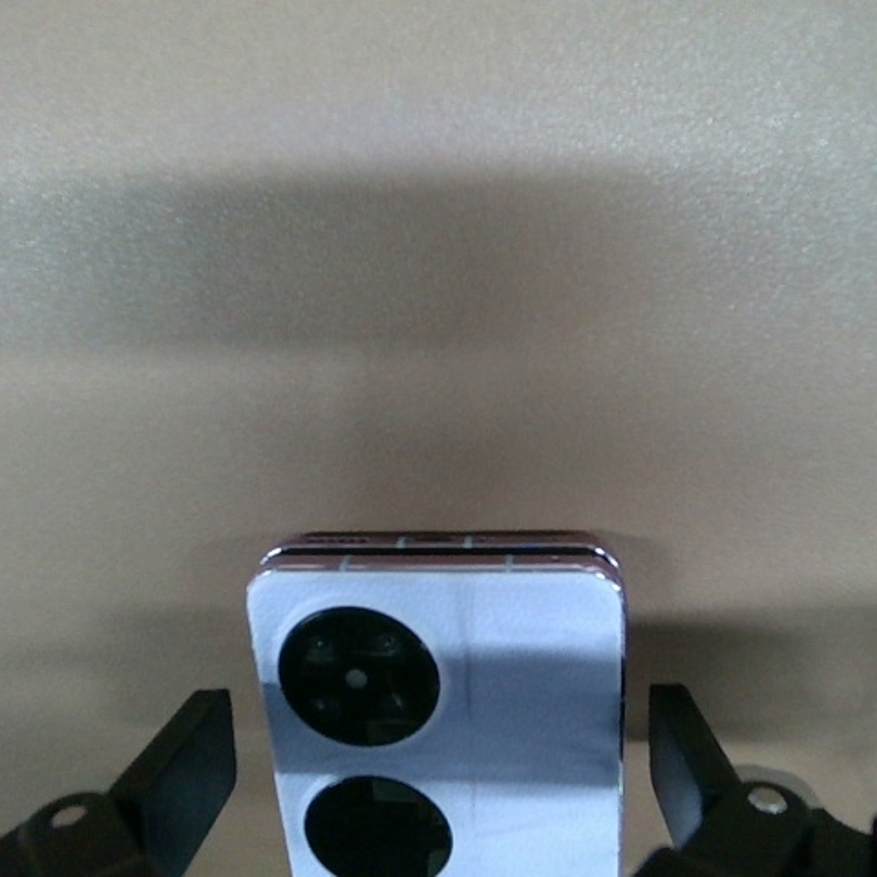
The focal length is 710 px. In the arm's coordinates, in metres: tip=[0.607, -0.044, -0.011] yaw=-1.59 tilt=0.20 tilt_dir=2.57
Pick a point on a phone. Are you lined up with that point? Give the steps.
Phone: pixel (441, 667)
Spot straight below the gripper: (442, 698)
Error right in the image ≈ 0.004 m
Error up in the image ≈ 0.024 m
Image right, in the arm's axes = (cos(yaw), sin(yaw)) = (cos(-1.59), sin(-1.59)) = (-0.019, -1.000)
Image up, in the arm's axes = (-sin(yaw), cos(yaw)) = (1.000, -0.019)
Move = error right × image right + error up × image up = 0.004 × (-0.019, -1.000) + 0.024 × (1.000, -0.019) = (0.024, -0.004) m
Goal = tip + move = (0.607, -0.044) + (0.024, -0.004) = (0.631, -0.048) m
Length of the move = √(0.024² + (-0.004)²) = 0.024 m
Lined up (within 0.02 m)? 0.024 ≥ 0.02, so no
